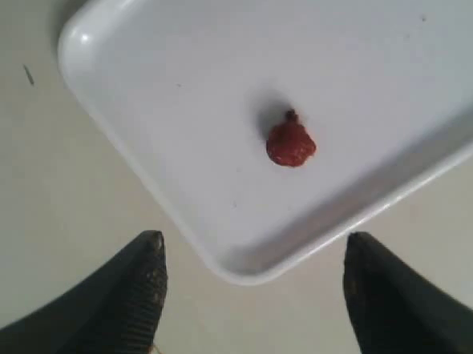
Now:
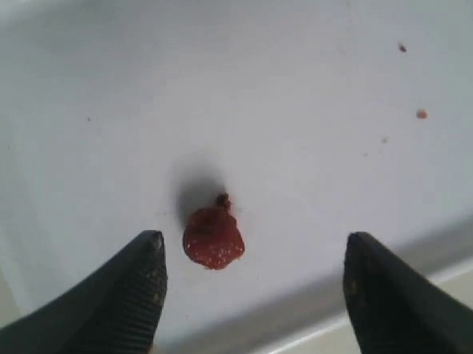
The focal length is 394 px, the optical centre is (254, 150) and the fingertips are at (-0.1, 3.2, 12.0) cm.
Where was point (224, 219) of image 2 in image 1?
[295, 128]
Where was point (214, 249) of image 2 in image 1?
[291, 151]
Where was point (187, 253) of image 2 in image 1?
[271, 158]
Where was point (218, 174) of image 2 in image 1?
[285, 96]
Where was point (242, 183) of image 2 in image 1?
[304, 98]
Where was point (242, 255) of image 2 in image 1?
[315, 152]
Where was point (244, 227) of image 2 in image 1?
[312, 130]
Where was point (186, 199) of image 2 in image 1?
[262, 119]
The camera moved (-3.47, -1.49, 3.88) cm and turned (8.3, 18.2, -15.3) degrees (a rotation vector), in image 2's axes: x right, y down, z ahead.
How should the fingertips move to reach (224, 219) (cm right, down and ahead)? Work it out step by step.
In image 1: (295, 128)
Lens distortion: small
Without the rotation = (295, 128) rotated by (-8.3, -18.2, 15.3) degrees = (166, 180)
Disparity in x = 166 − 224 = -58 px
Pixels from centre = 166 − 254 = -88 px
Depth = (focal length × move right − pixels from centre × move ahead) / disparity = (394 × (-3.47) − (-88) × 3.88) / (-58) = (-1367.18 − (-341.44)) / (-58) = -1025.74 / (-58) = 17.7 cm
Right of the camera = (x − centre x) × depth / focal length = (224 − 254) × 17.7 / 394 = -1.3 cm
Down from the camera = (y − centre y) × depth / focal length = (219 − 150) × 17.7 / 394 = 3.1 cm
Offset = (right, down, depth) − fingertips = (-1.3, 3.1, 17.7) − (-0.1, 3.2, 12.0) = (-1.2, -0.1, 5.7) cm
Between the fingers? no
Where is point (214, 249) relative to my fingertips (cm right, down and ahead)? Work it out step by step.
In image 1: (291, 151)
Lens distortion: small
Without the rotation = (291, 151) rotated by (-8.3, -18.2, 15.3) degrees = (156, 202)
Disparity in x = 156 − 214 = -58 px
Pixels from centre = 156 − 254 = -98 px
Depth = (focal length × move right − pixels from centre × move ahead) / disparity = (394 × (-3.47) − (-98) × 3.88) / (-58) = (-1367.18 − (-380.24)) / (-58) = -986.94 / (-58) = 17.0 cm
Right of the camera = (x − centre x) × depth / focal length = (214 − 254) × 17.0 / 394 = -1.7 cm
Down from the camera = (y − centre y) × depth / focal length = (249 − 150) × 17.0 / 394 = 4.3 cm
Offset = (right, down, depth) − fingertips = (-1.7, 4.3, 17.0) − (-0.1, 3.2, 12.0) = (-1.6, 1.1, 5.0) cm
Between the fingers? no
